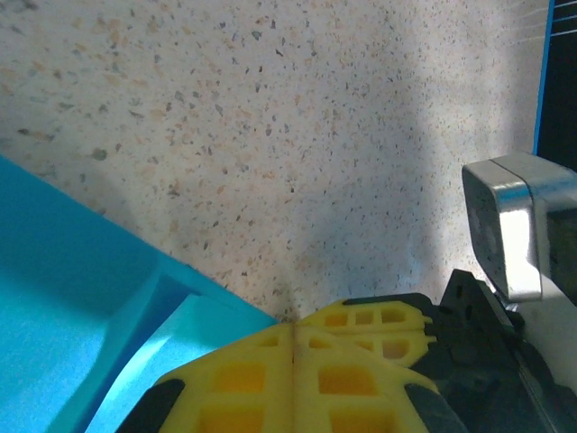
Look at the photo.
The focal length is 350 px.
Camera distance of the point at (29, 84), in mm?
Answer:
82 millimeters.
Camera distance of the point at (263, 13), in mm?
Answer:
128 millimeters.
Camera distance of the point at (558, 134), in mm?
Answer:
520 millimeters.
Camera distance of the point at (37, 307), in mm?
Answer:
85 millimeters.
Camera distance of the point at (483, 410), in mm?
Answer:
115 millimeters.
